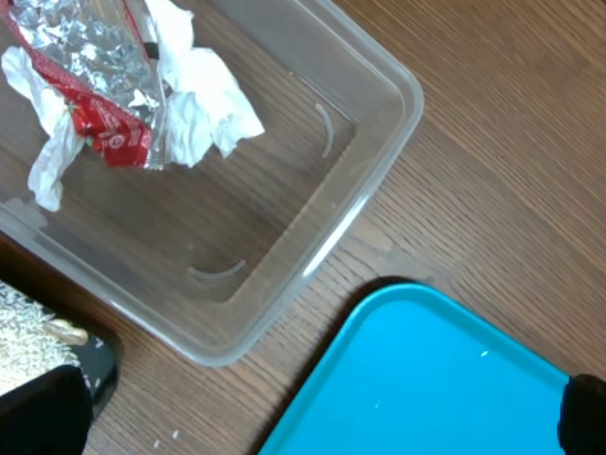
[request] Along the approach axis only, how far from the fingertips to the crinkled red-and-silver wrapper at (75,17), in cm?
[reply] 22.0 cm
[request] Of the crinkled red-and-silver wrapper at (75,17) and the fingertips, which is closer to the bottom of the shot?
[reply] the fingertips
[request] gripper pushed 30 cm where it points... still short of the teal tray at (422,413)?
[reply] no
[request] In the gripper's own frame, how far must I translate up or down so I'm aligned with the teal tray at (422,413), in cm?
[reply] down 21.8 cm
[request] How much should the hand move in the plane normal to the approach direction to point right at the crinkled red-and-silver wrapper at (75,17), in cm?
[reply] left 13.8 cm, then up 5.2 cm
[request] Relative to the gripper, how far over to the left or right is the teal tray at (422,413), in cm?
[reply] right 7.0 cm
